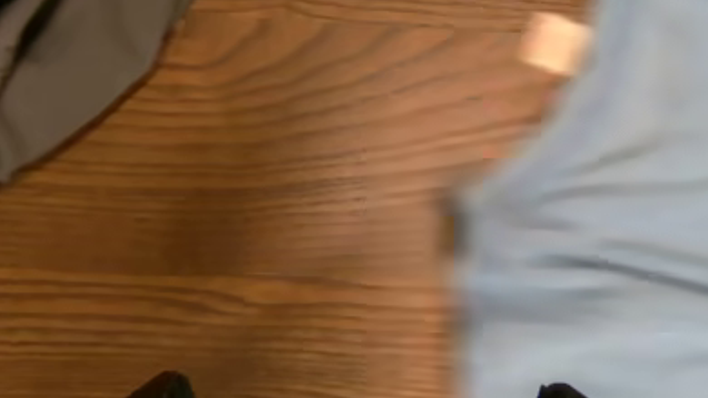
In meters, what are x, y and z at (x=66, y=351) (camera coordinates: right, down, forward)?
(-0.132, 0.070, 0.274)

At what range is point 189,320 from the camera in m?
0.276

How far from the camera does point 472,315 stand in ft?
0.928

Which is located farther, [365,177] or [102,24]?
[365,177]

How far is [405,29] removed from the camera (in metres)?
0.281

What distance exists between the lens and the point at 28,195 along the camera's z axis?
0.273 meters

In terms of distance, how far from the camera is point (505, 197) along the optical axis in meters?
0.284

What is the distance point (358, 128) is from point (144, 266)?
4.67 inches

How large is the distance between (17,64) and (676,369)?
0.322 metres

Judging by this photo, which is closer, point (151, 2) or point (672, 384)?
point (151, 2)

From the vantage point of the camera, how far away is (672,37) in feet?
0.944

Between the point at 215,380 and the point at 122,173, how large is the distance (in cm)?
10.5

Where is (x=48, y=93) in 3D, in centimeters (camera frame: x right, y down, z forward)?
(-11.8, -4.1, 22.8)

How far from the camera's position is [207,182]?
0.909ft

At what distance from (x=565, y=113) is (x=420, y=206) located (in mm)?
85

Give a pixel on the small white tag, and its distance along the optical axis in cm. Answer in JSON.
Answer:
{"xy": [558, 42], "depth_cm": 28.5}

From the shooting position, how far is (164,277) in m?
0.276
